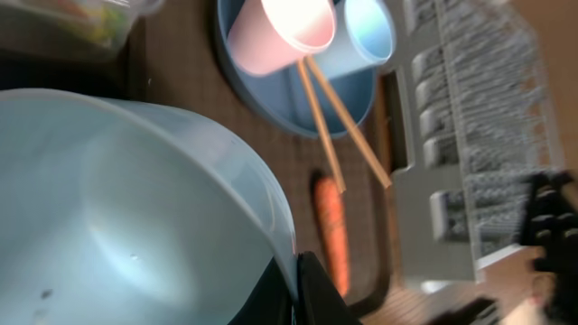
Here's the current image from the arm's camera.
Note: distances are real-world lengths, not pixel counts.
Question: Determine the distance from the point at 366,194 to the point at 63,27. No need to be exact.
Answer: Looks like 34 cm.

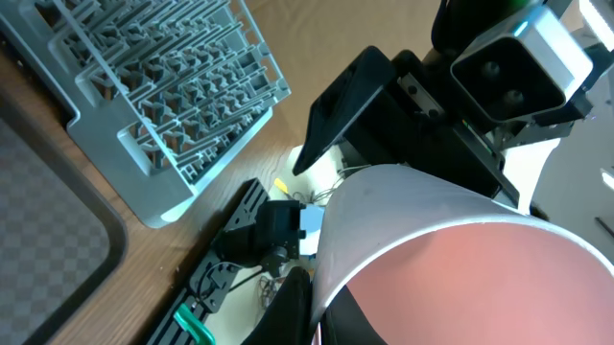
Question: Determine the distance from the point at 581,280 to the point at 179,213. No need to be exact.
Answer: Looks like 44 cm.

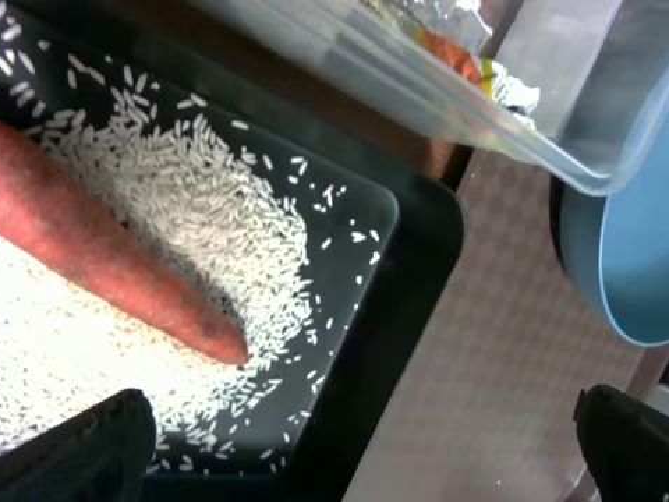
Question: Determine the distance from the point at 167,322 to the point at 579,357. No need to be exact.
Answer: Looks like 31 cm.

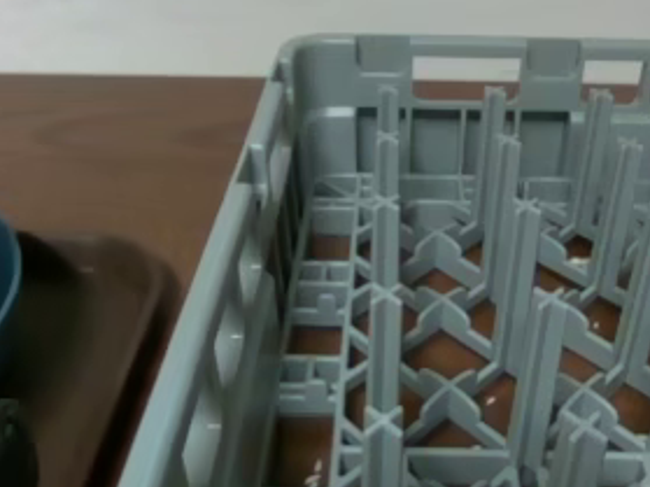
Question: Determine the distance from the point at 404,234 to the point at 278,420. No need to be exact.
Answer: Looks like 13 cm.

